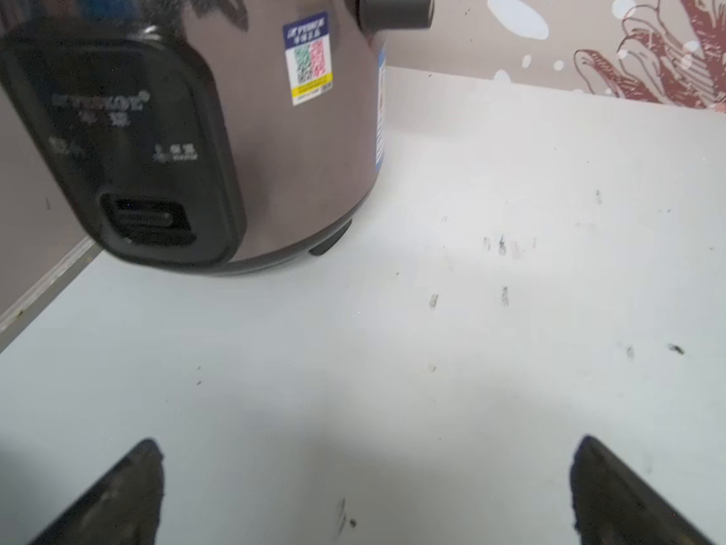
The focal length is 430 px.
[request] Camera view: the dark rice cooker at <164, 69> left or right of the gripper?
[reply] left
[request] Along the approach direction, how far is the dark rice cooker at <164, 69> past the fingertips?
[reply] 77mm
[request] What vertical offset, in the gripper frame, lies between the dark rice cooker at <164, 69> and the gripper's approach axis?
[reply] up: 65mm
